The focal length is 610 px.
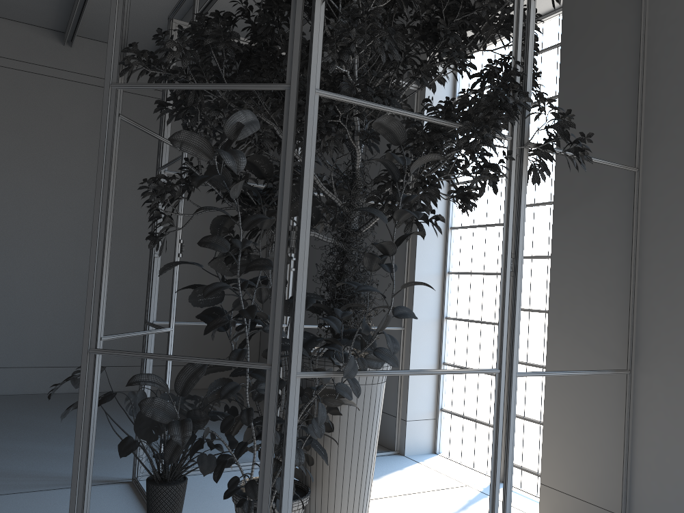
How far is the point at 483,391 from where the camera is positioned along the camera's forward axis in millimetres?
5164

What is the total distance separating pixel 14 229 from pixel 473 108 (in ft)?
19.7

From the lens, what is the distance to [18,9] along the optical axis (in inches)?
265

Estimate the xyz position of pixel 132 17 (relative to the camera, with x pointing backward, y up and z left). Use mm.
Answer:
(-6749, 2661, 2334)

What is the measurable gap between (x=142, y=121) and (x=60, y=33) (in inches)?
53.1

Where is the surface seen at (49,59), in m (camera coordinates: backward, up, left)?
(-7.23, 2.35, 3.48)

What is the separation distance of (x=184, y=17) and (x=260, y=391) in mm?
5237

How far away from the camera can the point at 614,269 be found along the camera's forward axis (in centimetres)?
352

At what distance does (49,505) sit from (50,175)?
14.9ft

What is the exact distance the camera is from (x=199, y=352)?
8095mm

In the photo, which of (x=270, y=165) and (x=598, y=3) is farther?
(x=598, y=3)

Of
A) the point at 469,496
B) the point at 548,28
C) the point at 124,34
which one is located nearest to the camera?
the point at 124,34

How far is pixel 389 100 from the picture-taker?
319cm

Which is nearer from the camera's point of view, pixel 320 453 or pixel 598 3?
pixel 320 453

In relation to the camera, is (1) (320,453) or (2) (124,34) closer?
(2) (124,34)

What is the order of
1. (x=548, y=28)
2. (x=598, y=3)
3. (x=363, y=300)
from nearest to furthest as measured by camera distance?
1. (x=363, y=300)
2. (x=598, y=3)
3. (x=548, y=28)

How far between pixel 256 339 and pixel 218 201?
1.98m

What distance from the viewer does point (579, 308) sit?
372 centimetres

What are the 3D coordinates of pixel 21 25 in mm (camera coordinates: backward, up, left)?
(-7083, 2697, 3742)

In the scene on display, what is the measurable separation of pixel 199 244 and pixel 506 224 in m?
1.45

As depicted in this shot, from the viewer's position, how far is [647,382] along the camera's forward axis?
3295mm

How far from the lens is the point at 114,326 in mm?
7555

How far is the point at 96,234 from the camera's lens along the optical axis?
8.14ft
